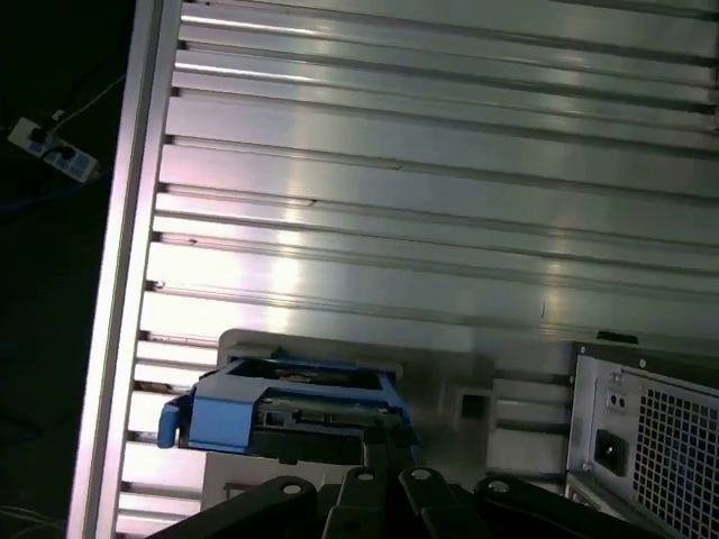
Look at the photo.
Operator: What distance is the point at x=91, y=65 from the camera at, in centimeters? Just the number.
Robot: 119.8
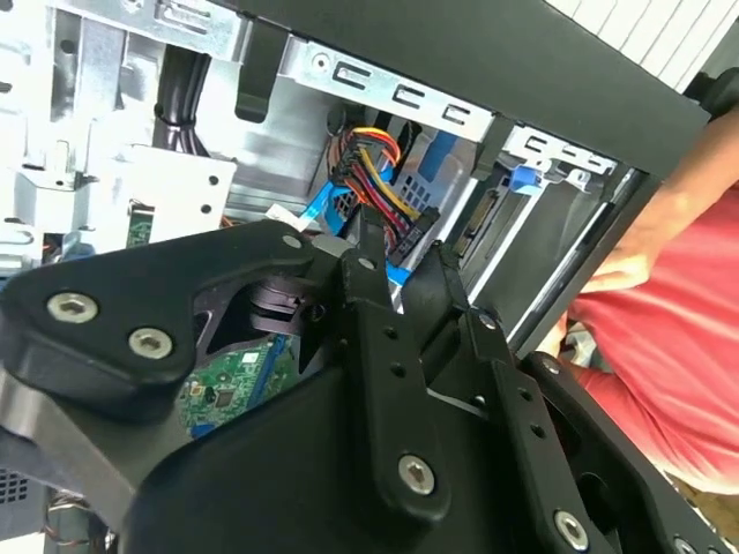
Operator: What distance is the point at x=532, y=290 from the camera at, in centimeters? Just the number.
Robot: 27.6
